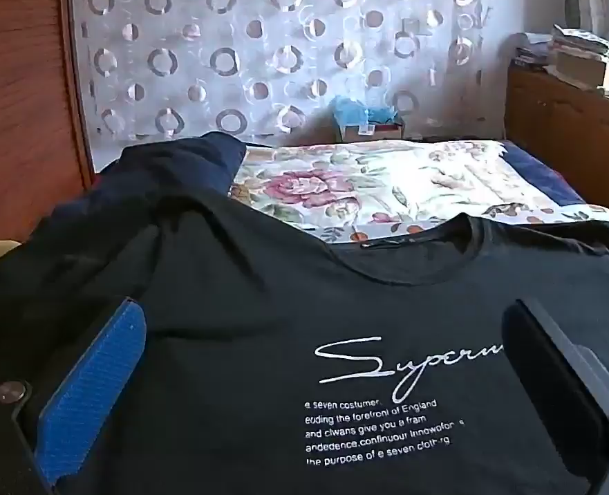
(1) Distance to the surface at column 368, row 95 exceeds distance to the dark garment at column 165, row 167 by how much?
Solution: about 166.1 centimetres
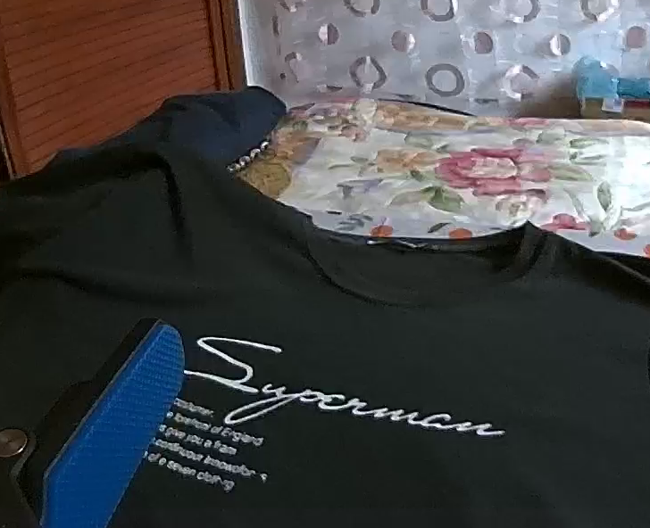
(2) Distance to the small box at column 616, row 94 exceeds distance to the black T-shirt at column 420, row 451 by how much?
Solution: about 147.4 centimetres
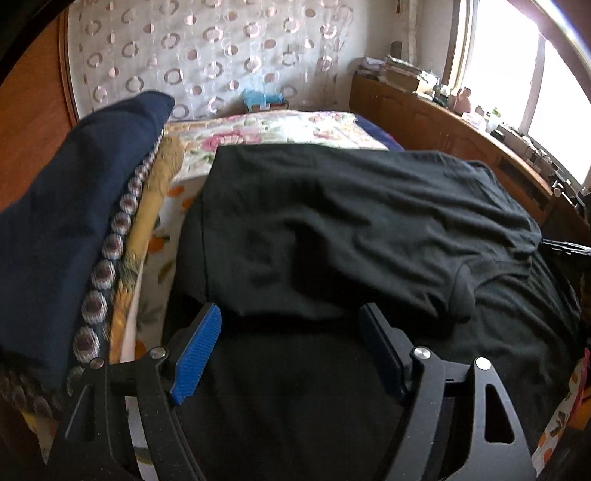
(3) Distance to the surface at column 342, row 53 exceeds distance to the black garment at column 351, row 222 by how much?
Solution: about 130.3 centimetres
